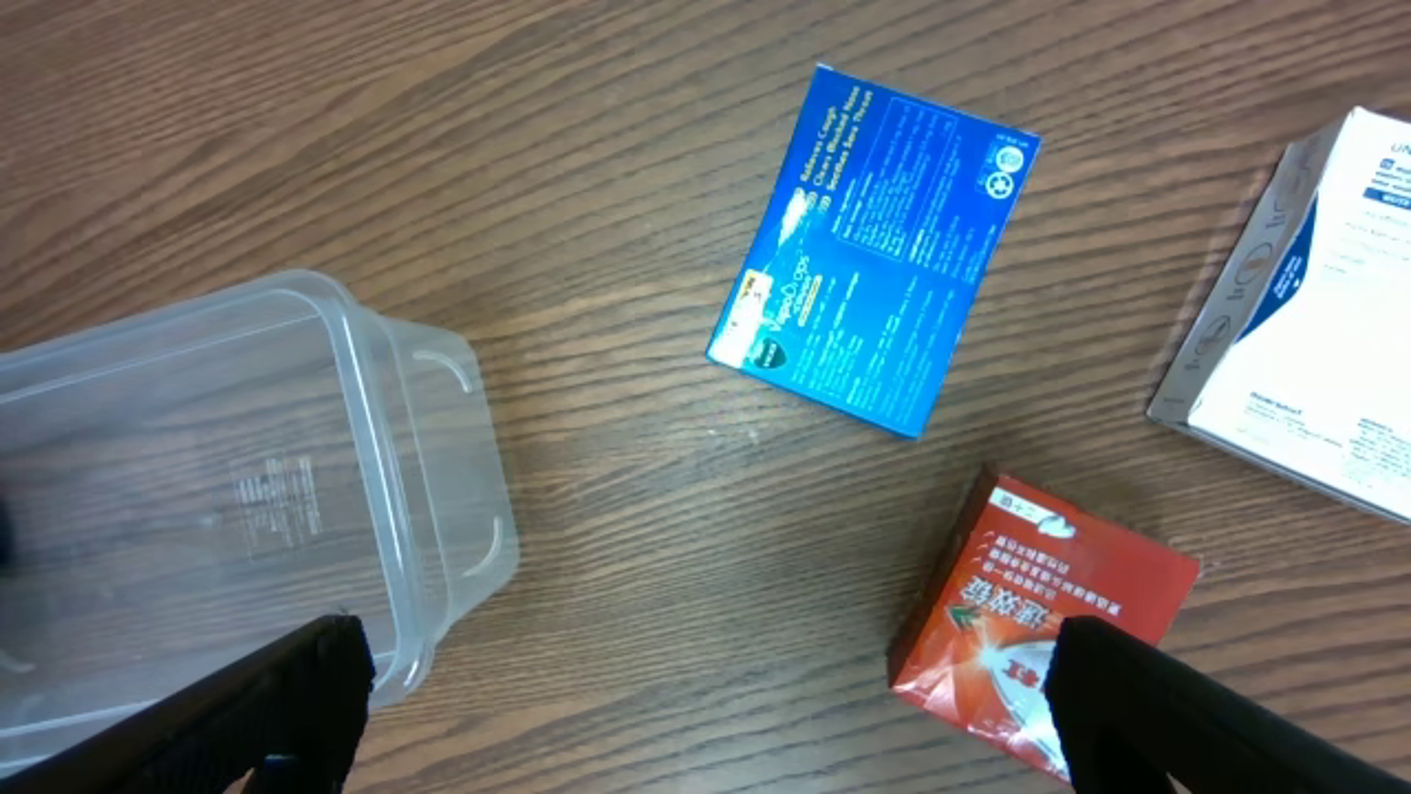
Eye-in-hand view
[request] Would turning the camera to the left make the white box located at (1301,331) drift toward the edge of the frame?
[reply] yes
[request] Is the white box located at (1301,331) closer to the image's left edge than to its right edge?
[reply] no
